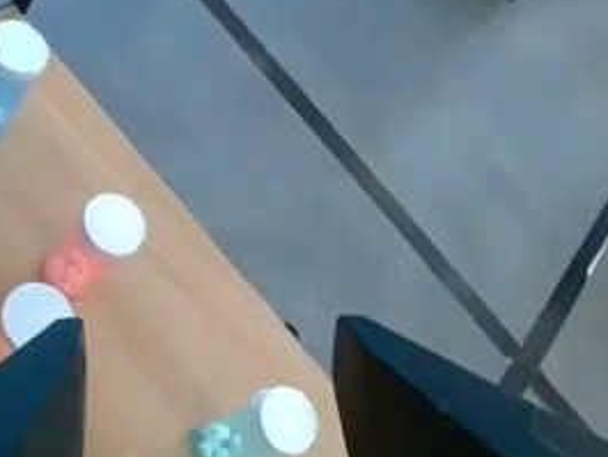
Which sits further from the lens, the surface at (423, 400) or the surface at (49, 189)?
Options: the surface at (423, 400) | the surface at (49, 189)
Answer: the surface at (49, 189)
What's the range from the camera to the surface at (384, 182)?
Options: 213 cm | 123 cm | 71 cm | 370 cm
Answer: 213 cm
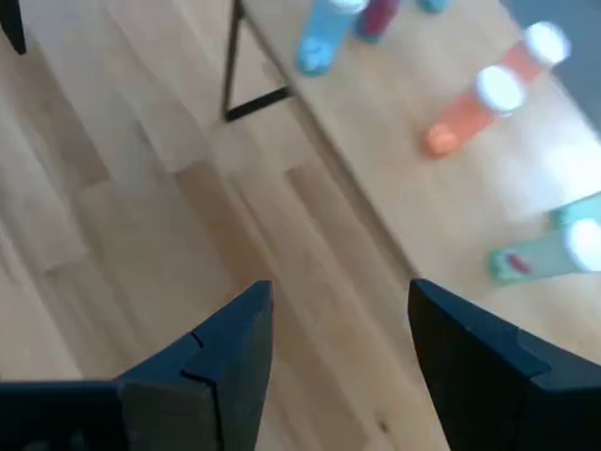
Which sits further from the lens, the surface at (416, 391) or the surface at (259, 292)?
Options: the surface at (416, 391) | the surface at (259, 292)
Answer: the surface at (416, 391)
What's the range from the camera to the surface at (367, 177)?
Options: 46 cm | 13 cm | 24 cm | 88 cm
Answer: 24 cm
